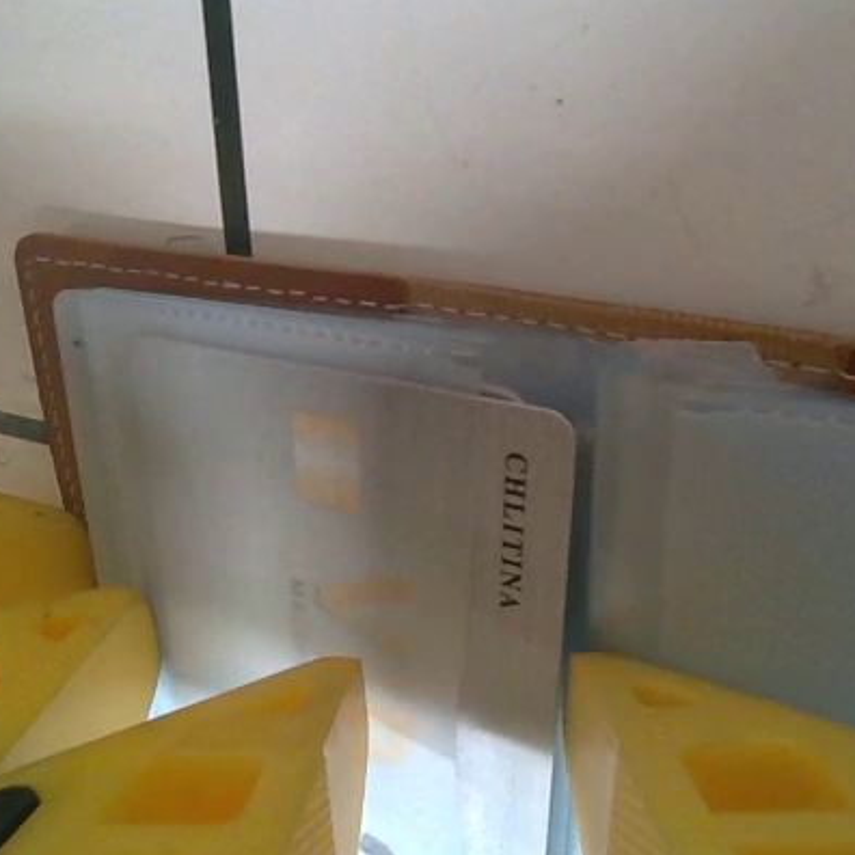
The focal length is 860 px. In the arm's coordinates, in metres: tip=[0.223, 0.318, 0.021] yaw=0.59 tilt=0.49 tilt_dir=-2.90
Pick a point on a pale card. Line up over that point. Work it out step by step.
Pale card: pixel (411, 573)
Going straight down, the gripper lands at: (469, 699)
Error right in the image ~ -0.006 m
Error up in the image ~ 0.015 m
Image right, in the arm's axes = (cos(yaw), sin(yaw)) = (cos(0.59), sin(0.59)) = (0.831, 0.556)
Image up, in the arm's axes = (-sin(yaw), cos(yaw)) = (-0.556, 0.831)
Move = error right * image right + error up * image up = -0.006 * (0.831, 0.556) + 0.015 * (-0.556, 0.831) = (-0.013, 0.009) m
New position = tip + move = (0.223, 0.318) + (-0.013, 0.009) = (0.210, 0.327) m
Distance to move = sqrt((-0.013)**2 + 0.009**2) = 0.016 m
Already lined up (within 0.02 m)? 0.016 < 0.02, so yes
